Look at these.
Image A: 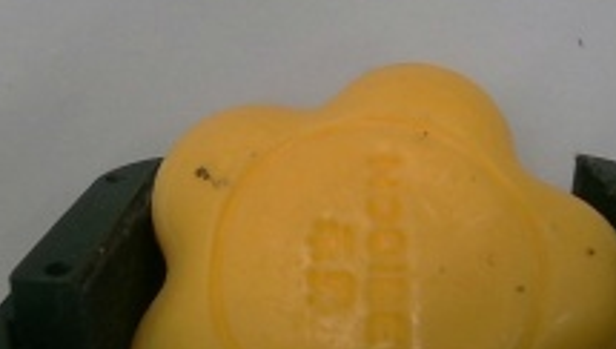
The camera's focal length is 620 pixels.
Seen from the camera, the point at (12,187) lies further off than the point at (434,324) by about 5.6 cm.
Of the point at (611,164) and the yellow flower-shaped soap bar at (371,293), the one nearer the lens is the yellow flower-shaped soap bar at (371,293).
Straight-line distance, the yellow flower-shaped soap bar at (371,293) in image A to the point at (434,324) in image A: 0.7 cm.
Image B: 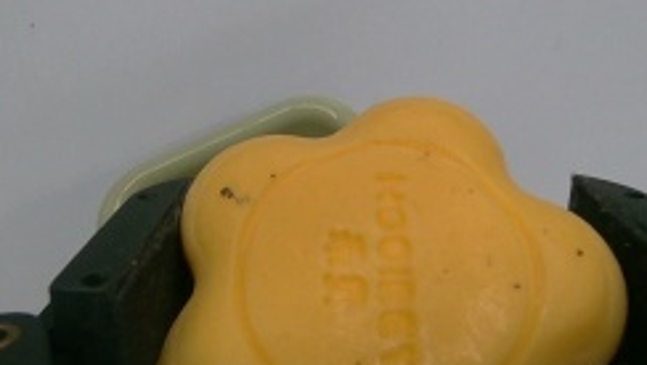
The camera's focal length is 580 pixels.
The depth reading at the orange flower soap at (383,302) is 6.7 cm.
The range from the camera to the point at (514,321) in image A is 6.6 cm.
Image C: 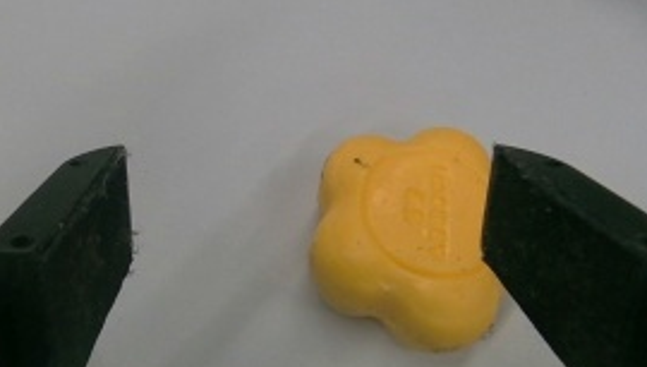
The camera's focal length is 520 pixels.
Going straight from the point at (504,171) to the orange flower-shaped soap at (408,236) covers 5.2 cm.
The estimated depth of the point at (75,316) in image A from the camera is 6.6 cm.
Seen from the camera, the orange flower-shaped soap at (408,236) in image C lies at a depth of 14.6 cm.
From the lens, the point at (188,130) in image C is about 19.2 cm away.
